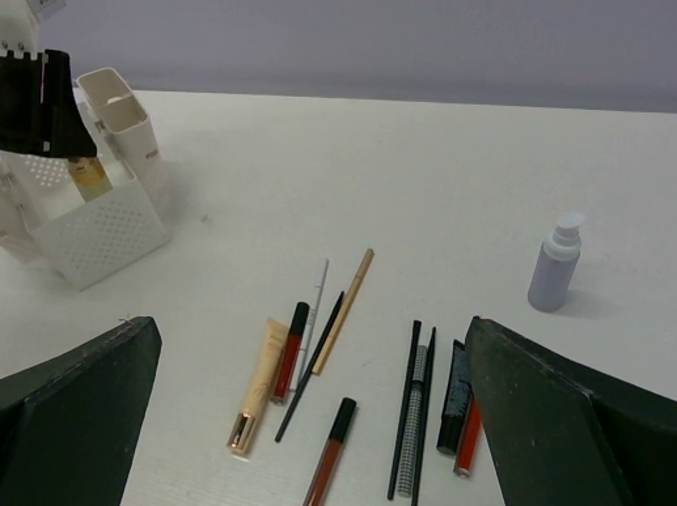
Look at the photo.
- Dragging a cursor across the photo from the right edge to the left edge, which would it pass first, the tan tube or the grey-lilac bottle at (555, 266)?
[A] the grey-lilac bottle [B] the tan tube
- A
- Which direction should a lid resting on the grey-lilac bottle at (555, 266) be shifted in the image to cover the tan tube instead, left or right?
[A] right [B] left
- B
